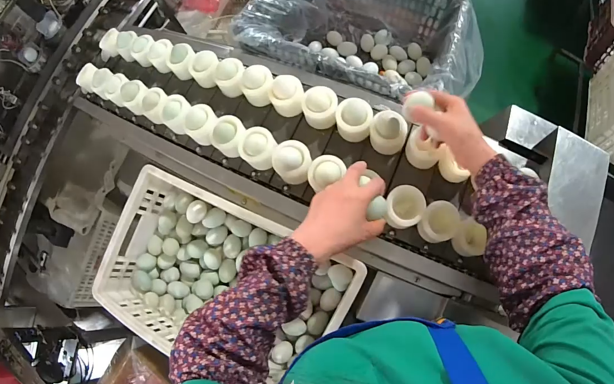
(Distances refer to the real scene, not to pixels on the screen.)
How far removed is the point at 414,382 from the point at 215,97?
57.7 centimetres

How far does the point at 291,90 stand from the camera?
1.866 feet

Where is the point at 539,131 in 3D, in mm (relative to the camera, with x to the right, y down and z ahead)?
(463, -113, 556)

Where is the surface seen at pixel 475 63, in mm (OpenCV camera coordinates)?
(392, -292, 681)

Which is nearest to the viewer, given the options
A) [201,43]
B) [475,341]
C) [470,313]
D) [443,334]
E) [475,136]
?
[475,341]

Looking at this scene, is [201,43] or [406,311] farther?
[201,43]

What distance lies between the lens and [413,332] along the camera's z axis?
33.7 cm

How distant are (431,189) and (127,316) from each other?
0.62 metres

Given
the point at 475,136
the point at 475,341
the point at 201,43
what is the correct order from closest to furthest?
the point at 475,341 → the point at 475,136 → the point at 201,43

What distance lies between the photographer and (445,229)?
0.49 metres

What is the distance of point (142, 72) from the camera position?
68.2 cm

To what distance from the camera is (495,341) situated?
0.28 metres

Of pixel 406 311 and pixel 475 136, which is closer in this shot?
pixel 475 136

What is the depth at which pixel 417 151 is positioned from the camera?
21.11 inches

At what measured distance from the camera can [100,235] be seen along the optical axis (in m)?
1.15

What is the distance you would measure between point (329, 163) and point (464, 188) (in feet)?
0.78

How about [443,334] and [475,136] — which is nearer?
[443,334]

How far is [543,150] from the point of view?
541 millimetres

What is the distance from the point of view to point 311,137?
599 millimetres

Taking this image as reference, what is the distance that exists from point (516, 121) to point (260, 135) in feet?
1.61

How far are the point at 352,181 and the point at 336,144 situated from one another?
0.15 meters

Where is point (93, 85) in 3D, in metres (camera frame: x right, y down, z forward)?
(-0.490, -0.237, 0.642)

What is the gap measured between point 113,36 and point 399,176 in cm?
71.1
